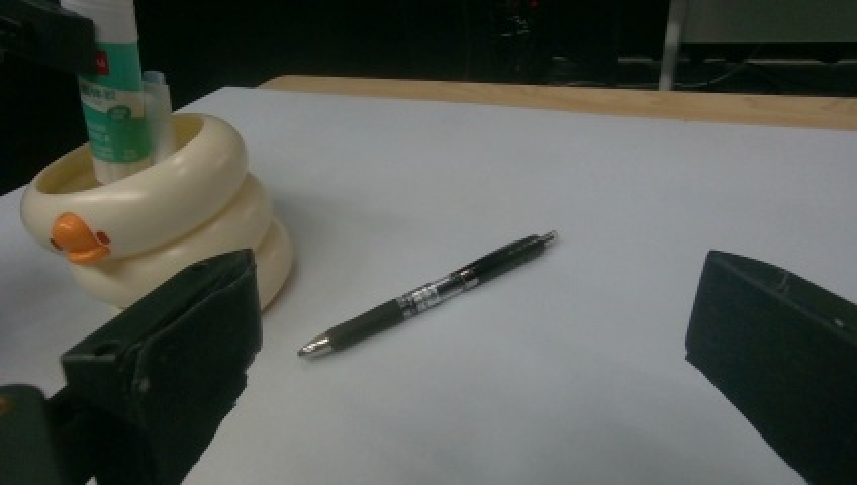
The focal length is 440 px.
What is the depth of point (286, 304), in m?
0.253
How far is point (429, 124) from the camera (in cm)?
40.4
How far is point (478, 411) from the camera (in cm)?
18.1
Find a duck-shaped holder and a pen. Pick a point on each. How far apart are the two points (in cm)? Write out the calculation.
Duck-shaped holder: pixel (132, 227), depth ≈ 18.5 cm
Pen: pixel (516, 253), depth ≈ 23.8 cm
Offset across the image ≈ 17.4 cm
Depth offset = 23.8 − 18.5 = 5.3 cm
Distance = √(offset across the image² + depth offset²) = √(17.4² + 5.3²) = 18.2 cm
